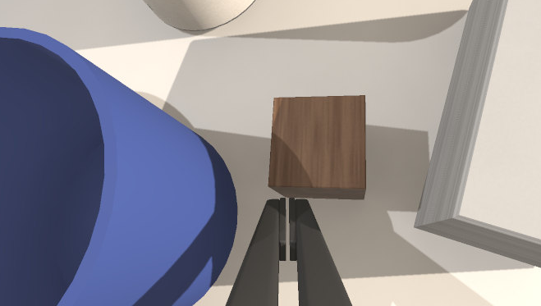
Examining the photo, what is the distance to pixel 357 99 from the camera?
0.118 m

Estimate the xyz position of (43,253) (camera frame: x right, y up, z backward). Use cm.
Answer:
(-9.6, -4.2, -15.5)

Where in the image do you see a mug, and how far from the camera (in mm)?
(50, 194), 162 mm

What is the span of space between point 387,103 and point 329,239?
0.061m

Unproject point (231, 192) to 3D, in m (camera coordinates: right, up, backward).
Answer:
(-0.016, -0.016, -0.147)

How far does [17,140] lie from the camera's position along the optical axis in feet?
0.450

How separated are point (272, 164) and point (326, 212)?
38mm

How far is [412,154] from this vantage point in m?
0.140

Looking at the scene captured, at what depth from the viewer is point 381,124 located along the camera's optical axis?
14.5 cm

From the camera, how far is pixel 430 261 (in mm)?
130

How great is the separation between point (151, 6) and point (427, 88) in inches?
5.05

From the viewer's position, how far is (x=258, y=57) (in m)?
0.166

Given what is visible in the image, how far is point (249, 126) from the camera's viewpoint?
0.521 feet

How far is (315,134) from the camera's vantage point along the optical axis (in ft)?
0.387

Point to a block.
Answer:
[318, 147]
